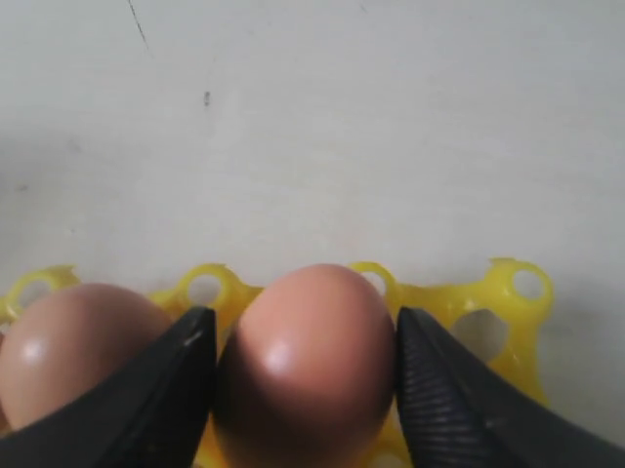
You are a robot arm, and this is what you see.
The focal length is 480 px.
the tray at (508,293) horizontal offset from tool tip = 2.7 inches to the right.
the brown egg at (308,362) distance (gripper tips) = 0.9 inches.
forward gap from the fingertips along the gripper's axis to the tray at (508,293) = 1.8 inches.
